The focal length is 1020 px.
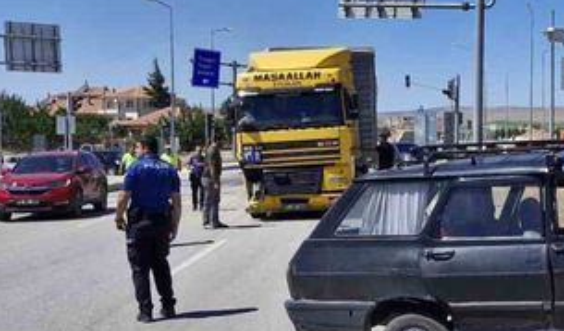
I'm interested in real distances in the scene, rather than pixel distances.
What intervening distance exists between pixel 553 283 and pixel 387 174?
4.60 feet

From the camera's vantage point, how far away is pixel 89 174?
2568 centimetres

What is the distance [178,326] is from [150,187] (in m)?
1.31

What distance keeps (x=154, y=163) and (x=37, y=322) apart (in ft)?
5.99

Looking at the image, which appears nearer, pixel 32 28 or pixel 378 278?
pixel 378 278

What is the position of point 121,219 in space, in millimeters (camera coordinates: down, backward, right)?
(501, -9729, -1497)

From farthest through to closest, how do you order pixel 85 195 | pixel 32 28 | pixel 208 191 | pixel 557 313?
1. pixel 32 28
2. pixel 85 195
3. pixel 208 191
4. pixel 557 313

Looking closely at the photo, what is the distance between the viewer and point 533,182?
21.6ft

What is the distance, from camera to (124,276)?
42.9ft

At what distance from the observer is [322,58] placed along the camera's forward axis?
22.1 metres

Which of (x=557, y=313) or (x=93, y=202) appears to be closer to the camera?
(x=557, y=313)

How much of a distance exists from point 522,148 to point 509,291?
1.49 metres

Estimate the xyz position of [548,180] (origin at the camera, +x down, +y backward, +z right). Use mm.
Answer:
(98, -6559, 1746)

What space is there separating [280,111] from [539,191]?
15.5 m

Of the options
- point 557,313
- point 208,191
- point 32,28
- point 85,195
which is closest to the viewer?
point 557,313

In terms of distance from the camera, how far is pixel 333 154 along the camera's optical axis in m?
21.4

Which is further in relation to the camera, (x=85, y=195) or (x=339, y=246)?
(x=85, y=195)

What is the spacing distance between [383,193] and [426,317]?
909 millimetres

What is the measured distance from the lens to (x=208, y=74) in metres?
53.5

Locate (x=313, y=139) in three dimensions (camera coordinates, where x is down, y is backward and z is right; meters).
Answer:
(-0.55, -21.51, 0.67)

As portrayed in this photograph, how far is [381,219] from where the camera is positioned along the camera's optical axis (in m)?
6.92

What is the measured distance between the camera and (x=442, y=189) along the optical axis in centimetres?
677

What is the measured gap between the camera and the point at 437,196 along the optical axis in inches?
267
